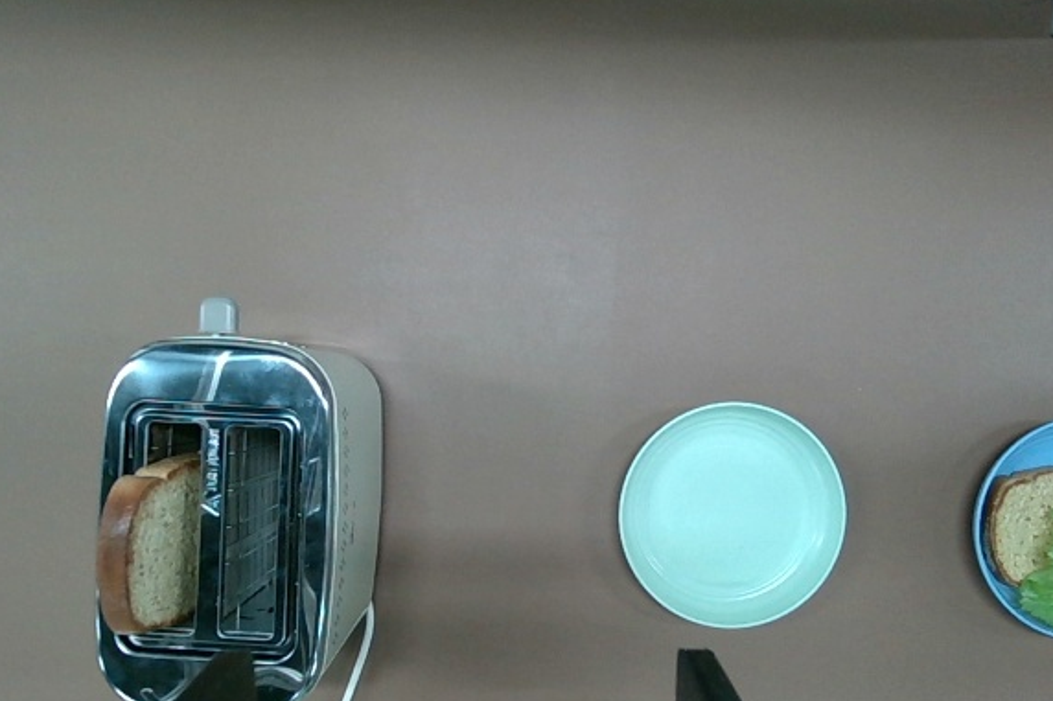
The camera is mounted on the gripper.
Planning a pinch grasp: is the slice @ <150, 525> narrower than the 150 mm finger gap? Yes
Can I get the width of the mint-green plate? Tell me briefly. That'd be about 199 mm.
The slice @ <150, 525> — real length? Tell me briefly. Around 102 mm, longest side.
